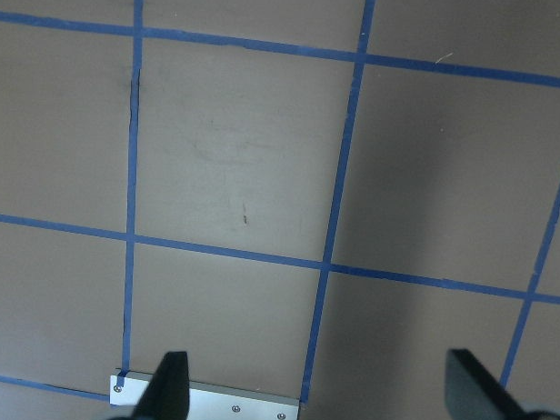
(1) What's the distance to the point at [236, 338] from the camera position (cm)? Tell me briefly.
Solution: 54 centimetres, roughly.
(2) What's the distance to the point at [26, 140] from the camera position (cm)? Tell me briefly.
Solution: 49 centimetres, roughly.
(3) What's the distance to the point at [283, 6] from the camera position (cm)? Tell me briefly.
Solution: 43 centimetres, roughly.
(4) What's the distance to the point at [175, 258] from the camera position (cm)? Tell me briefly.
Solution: 52 centimetres, roughly.
